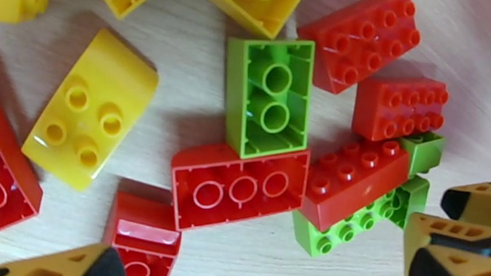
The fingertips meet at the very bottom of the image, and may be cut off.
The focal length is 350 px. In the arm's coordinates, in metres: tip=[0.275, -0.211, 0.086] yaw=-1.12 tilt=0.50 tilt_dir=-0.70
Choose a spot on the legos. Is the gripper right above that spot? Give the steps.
Legos: at (240, 186)
Spot straight below the gripper: (206, 183)
Error right in the image ~ 0.017 m
Error up in the image ~ -0.007 m
Image right, in the arm's axes = (cos(yaw), sin(yaw)) = (cos(-1.12), sin(-1.12)) = (0.436, -0.900)
Image up, in the arm's axes = (-sin(yaw), cos(yaw)) = (0.900, 0.436)
Move = error right * image right + error up * image up = 0.017 * (0.436, -0.900) + (-0.007) * (0.900, 0.436) = (0.001, -0.018) m
Goal = tip + move = (0.275, -0.211) + (0.001, -0.018) = (0.276, -0.229) m
Distance to move = sqrt(0.001**2 + (-0.018)**2) = 0.018 m
Lined up (within 0.02 m)? 0.018 < 0.02, so yes
